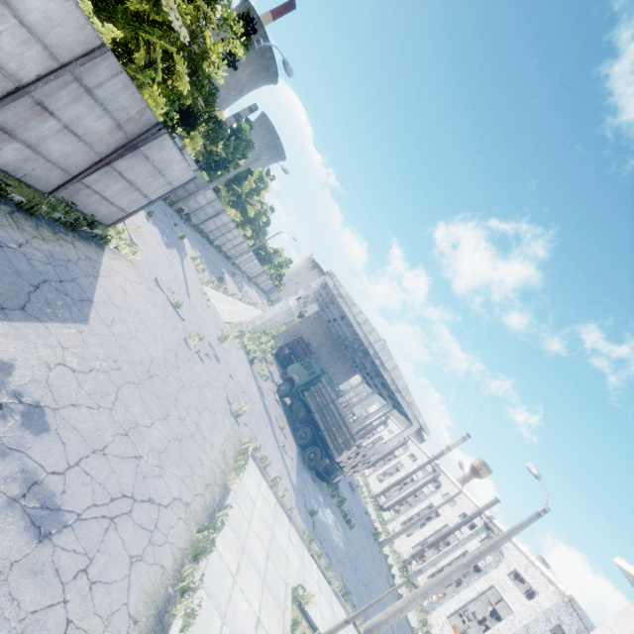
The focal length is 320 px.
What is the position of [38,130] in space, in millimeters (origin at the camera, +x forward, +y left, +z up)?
(7211, 6343, 4248)

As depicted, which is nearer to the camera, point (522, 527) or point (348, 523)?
point (522, 527)

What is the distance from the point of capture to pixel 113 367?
23.9 ft

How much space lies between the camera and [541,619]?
2486 centimetres

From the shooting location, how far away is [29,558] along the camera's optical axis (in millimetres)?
3744

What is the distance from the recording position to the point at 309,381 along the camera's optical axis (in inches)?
928

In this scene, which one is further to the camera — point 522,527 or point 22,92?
point 522,527

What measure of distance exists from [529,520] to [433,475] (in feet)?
126

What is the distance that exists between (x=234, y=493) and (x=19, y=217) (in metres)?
8.62

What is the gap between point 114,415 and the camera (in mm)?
6422

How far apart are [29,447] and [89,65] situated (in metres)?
7.55

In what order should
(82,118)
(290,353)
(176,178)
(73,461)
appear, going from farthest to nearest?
(290,353) → (176,178) → (82,118) → (73,461)

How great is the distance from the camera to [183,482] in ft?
23.9

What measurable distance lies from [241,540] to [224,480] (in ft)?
5.14

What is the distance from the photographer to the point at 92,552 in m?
4.47

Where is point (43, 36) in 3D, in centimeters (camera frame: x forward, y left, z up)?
(567, 490, 502)

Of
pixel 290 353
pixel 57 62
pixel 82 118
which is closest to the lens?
pixel 57 62

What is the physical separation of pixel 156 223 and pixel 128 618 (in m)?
18.8

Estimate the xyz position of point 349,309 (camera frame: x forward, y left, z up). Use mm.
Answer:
(23938, -2431, 561)

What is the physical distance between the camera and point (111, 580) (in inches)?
177

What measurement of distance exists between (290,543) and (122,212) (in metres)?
13.0

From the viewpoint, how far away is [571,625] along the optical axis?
24953 mm

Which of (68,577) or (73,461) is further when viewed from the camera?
(73,461)
